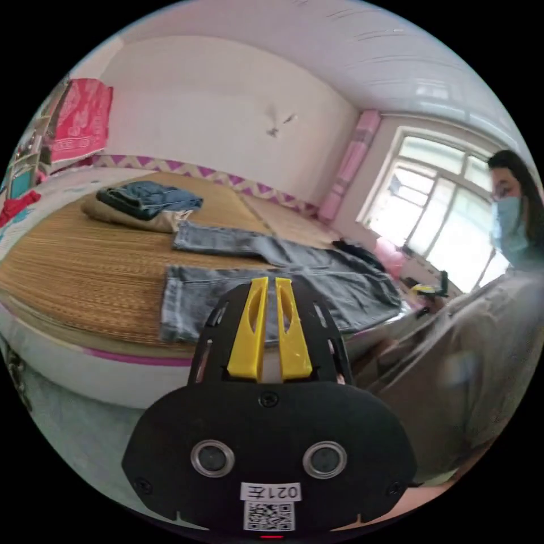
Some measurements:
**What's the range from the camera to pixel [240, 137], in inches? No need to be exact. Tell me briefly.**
From the lens, pixel [240, 137] is about 85 inches away.

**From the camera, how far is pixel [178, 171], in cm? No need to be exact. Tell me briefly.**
In camera coordinates, pixel [178, 171] has a depth of 215 centimetres.

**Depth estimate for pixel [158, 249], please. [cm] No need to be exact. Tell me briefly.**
In camera coordinates, pixel [158, 249] has a depth of 46 centimetres.

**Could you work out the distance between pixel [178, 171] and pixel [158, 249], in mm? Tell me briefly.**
Measured point to point, pixel [178, 171] and pixel [158, 249] are 2764 millimetres apart.

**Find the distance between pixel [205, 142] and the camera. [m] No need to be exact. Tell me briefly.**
Relative to the camera, pixel [205, 142] sits at a depth of 2.02 metres.

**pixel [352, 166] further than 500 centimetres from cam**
nope

